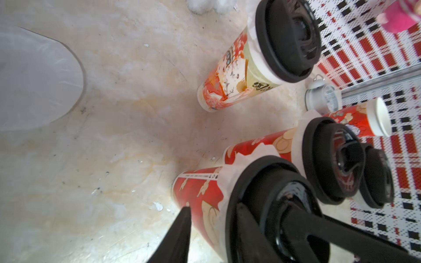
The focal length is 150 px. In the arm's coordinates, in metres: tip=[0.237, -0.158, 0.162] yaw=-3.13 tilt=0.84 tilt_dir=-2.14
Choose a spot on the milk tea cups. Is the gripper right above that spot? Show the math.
Milk tea cups: at (236, 75)
Where the gripper would land: (212, 213)
Error right in the image ≈ 0.059 m
Error up in the image ≈ 0.129 m
Image right, in the arm's axes = (cos(yaw), sin(yaw)) = (cos(-3.13), sin(-3.13)) = (-1.000, -0.012)
Image up, in the arm's axes = (-sin(yaw), cos(yaw)) = (0.012, -1.000)
Move = error right × image right + error up × image up = 0.059 × (-1.000, -0.012) + 0.129 × (0.012, -1.000) = (-0.057, -0.130) m
Goal = tip + move = (0.237, -0.158) + (-0.057, -0.130) = (0.180, -0.288) m
Distance to move = √((-0.057)² + (-0.130)²) = 0.142 m
Lined up (within 0.02 m)? 0.142 ≥ 0.02, so no
